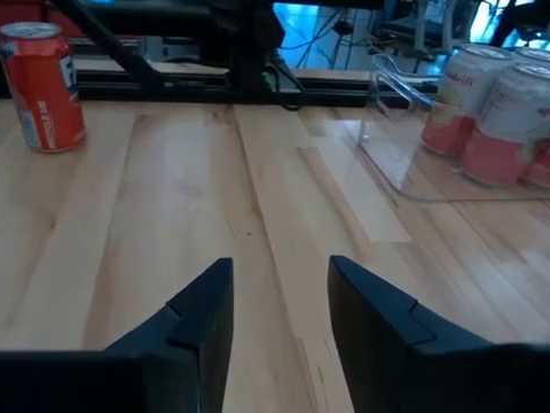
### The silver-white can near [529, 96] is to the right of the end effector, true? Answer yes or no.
yes

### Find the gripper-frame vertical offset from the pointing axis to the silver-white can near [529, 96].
up by 3.1 centimetres

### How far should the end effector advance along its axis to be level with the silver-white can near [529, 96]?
about 28.2 centimetres

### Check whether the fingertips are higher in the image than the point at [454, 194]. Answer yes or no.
no

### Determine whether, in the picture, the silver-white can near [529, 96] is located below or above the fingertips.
above

